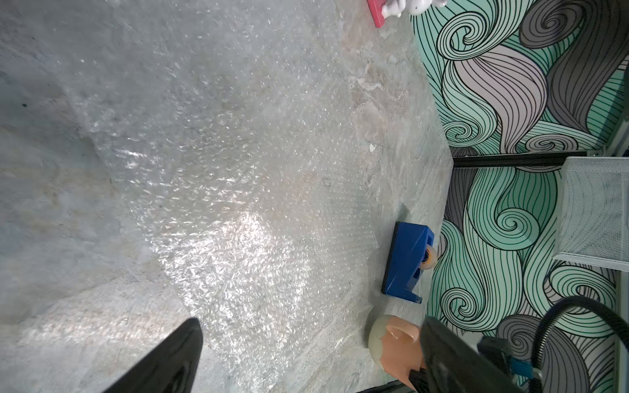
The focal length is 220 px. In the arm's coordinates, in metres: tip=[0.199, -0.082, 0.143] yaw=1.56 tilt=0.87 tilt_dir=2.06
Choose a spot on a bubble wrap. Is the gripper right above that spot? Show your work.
Bubble wrap: at (238, 238)
Going straight down, the gripper lands at: (197, 251)
Gap right in the picture ≈ 0.039 m
Gap up in the picture ≈ 0.003 m
Picture right, in the arm's axes = (cos(yaw), sin(yaw)) = (cos(1.56), sin(1.56)) = (0.011, 1.000)
Picture up, in the arm's axes = (-sin(yaw), cos(yaw)) = (-1.000, 0.011)
Move = gap right × picture right + gap up × picture up = 0.039 × (0.011, 1.000) + 0.003 × (-1.000, 0.011) = (-0.003, 0.039) m
Goal = tip + move = (0.199, -0.082) + (-0.003, 0.039) = (0.196, -0.043) m
Distance to move = √((-0.003)² + 0.039²) = 0.039 m
Lined up (within 0.02 m)? 0.039 ≥ 0.02, so no
